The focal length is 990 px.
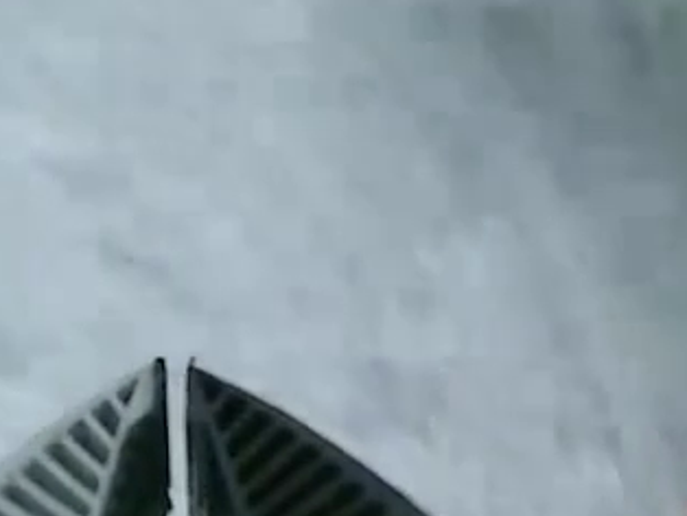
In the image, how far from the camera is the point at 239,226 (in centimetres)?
24.6

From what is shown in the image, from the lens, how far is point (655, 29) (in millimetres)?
232

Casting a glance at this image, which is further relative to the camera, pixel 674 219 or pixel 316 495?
pixel 674 219

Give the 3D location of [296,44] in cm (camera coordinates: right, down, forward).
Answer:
(-1.1, -5.1, 23.8)

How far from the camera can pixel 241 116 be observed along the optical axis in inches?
9.51

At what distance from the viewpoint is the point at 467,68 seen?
0.236 metres

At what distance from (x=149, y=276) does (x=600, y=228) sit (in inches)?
4.34

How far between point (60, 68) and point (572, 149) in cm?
12.5

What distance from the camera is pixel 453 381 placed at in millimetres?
250

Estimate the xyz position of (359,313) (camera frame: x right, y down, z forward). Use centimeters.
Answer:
(0.4, 1.4, 24.8)

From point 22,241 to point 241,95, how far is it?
69 mm

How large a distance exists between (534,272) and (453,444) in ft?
0.156

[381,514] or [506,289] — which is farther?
[506,289]

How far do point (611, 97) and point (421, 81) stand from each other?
43 mm

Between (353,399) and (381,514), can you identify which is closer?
(381,514)

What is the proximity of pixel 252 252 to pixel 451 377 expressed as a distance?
0.058m

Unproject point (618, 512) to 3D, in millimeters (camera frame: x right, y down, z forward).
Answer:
(67, 62, 253)

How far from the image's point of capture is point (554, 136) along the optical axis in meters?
0.238

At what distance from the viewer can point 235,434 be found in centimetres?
11.8

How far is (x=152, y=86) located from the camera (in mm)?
241

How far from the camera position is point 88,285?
252 millimetres
